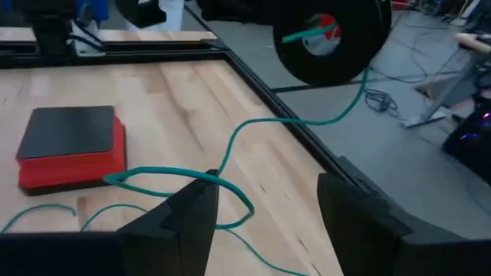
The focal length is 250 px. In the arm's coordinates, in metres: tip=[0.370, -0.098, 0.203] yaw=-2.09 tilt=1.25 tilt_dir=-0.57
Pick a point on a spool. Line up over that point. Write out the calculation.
Spool: pixel (326, 68)
Where the gripper would land: below the image
Error right in the image ≈ 0.036 m
Error up in the image ≈ 0.080 m
Image right, in the arm's axes = (cos(yaw), sin(yaw)) = (cos(-2.09), sin(-2.09)) = (-0.496, -0.868)
Image up, in the arm's axes = (-sin(yaw), cos(yaw)) = (0.868, -0.496)
Move = error right × image right + error up × image up = 0.036 × (-0.496, -0.868) + 0.080 × (0.868, -0.496) = (0.052, -0.071) m
New position = tip + move = (0.370, -0.098) + (0.052, -0.071) = (0.422, -0.169) m
Length of the move = √(0.052² + (-0.071)²) = 0.088 m
Lined up to begin with (within 0.02 m)? 0.088 ≥ 0.02, so no
